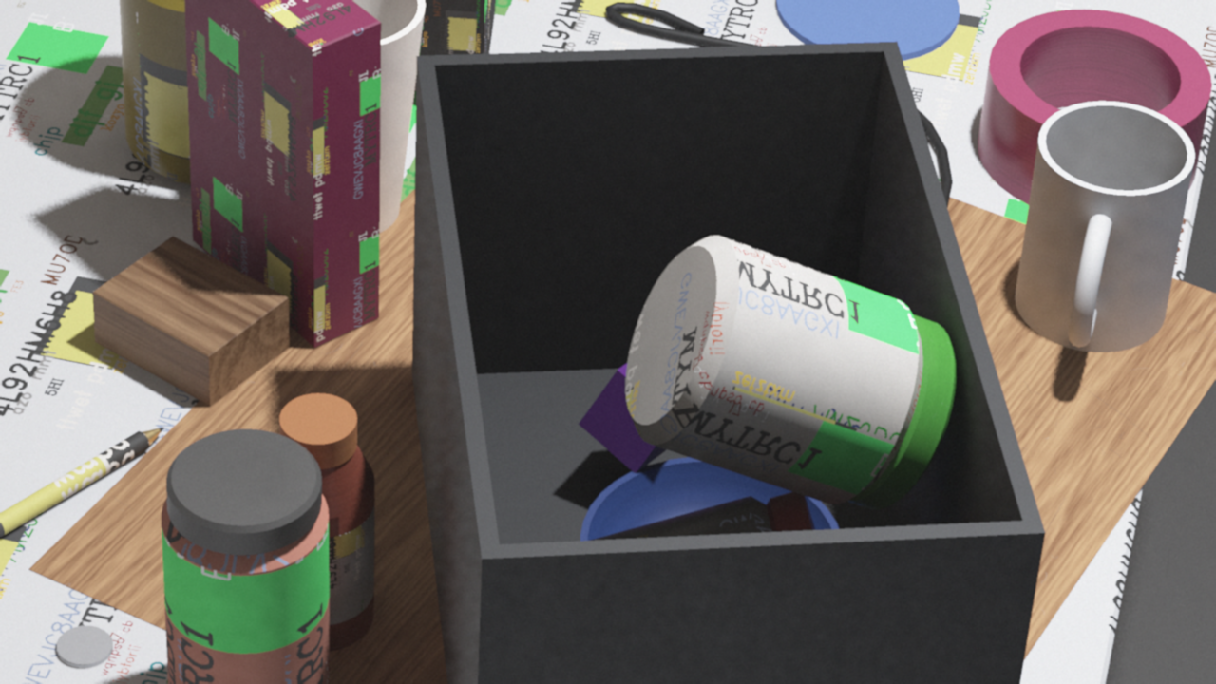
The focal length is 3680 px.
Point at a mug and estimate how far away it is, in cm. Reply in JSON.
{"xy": [1103, 225], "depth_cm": 158.8}
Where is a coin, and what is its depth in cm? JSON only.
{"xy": [85, 646], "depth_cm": 147.2}
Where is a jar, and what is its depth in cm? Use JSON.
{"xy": [788, 376], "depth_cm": 135.4}
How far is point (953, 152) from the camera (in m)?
1.755
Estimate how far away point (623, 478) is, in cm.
152.2
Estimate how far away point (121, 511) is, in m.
1.536
